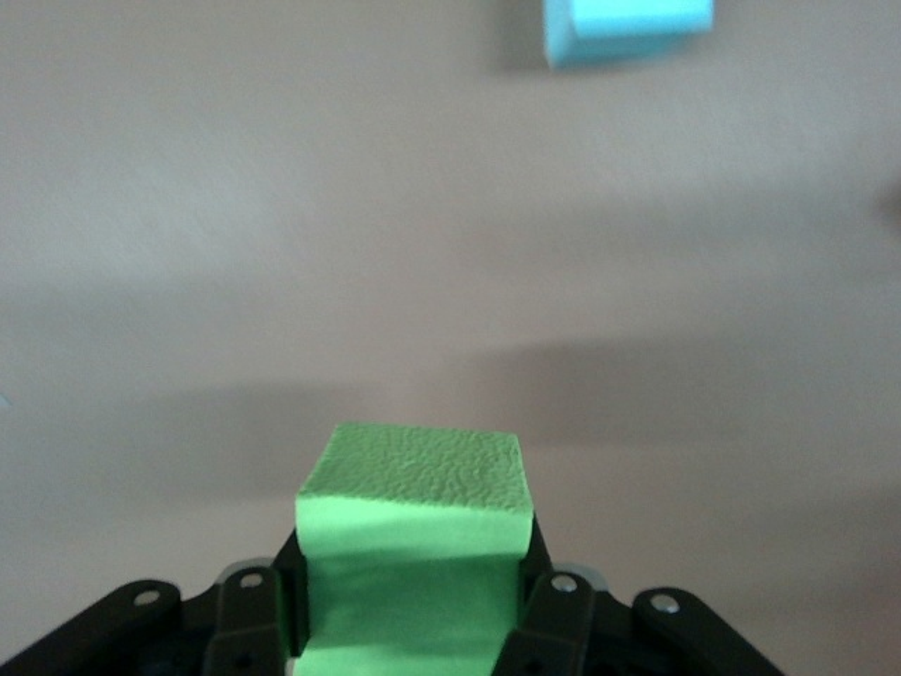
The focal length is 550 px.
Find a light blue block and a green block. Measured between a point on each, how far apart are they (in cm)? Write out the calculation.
Light blue block: at (586, 31), depth ≈ 23.7 cm
Green block: at (414, 514), depth ≈ 12.2 cm
Gap across the image ≈ 18.7 cm
Depth gap = 23.7 - 12.2 = 11.5 cm
Distance = √(gap across the image² + depth gap²) = √(18.7² + 11.5²) = 22.0 cm
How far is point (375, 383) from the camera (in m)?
0.318
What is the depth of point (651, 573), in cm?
35.1
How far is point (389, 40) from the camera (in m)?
0.278
